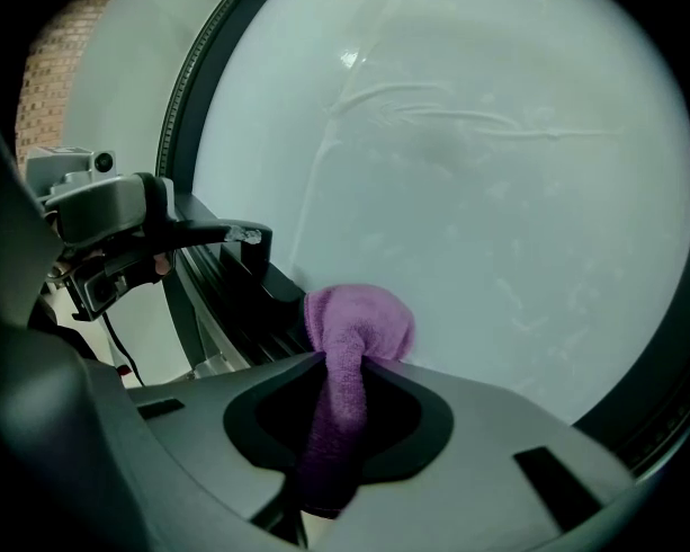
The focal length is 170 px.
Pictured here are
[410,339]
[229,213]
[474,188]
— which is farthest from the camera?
[229,213]

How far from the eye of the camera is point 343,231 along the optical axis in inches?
5.68

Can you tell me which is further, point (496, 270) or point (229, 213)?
point (229, 213)

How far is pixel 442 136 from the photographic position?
0.087 m

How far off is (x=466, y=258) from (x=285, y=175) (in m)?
0.185

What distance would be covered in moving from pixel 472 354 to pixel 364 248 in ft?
0.418

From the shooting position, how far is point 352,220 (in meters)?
0.137

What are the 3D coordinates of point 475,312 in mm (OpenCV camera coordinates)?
(97, 28, 107)

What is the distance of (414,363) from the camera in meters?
0.142

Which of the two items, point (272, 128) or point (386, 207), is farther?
point (272, 128)

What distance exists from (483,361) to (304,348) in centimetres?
15.3

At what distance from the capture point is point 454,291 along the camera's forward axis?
11.2 centimetres

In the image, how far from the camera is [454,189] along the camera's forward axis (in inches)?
3.75

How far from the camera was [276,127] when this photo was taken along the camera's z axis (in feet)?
0.493

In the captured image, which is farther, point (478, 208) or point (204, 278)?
point (204, 278)

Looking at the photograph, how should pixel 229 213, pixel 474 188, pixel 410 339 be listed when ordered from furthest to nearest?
1. pixel 229 213
2. pixel 410 339
3. pixel 474 188

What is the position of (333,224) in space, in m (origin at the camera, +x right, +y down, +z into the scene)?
(-0.010, -0.046, 0.147)

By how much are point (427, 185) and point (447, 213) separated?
24 millimetres

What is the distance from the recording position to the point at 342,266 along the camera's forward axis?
6.04 inches

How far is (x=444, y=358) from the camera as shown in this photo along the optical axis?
0.126 metres

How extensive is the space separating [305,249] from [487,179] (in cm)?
16.5

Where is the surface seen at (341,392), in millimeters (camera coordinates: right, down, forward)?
(-2, 69, 90)

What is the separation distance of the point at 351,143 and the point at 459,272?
13.2cm
